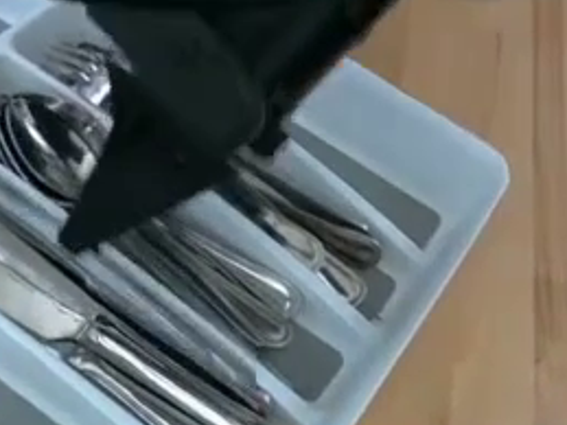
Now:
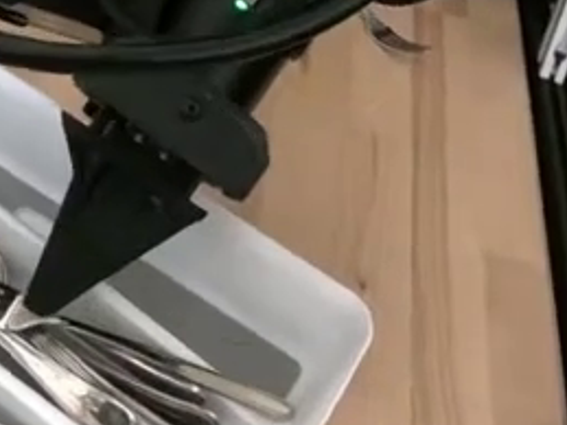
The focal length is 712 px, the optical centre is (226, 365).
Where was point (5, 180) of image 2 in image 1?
hidden
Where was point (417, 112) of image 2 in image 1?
[537, 14]
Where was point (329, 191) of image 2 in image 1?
[460, 80]
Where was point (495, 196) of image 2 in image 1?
out of view
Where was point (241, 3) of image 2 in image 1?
out of view
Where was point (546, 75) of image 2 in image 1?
out of view
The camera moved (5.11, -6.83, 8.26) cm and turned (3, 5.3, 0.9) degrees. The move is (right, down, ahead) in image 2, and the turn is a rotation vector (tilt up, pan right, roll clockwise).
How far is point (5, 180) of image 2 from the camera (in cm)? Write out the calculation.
In image 1: hidden, so can't triangulate
Depth by eye ≈ 36.9 cm
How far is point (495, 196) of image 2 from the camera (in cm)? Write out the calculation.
In image 1: out of view, so can't triangulate
Depth by eye ≈ 46.2 cm
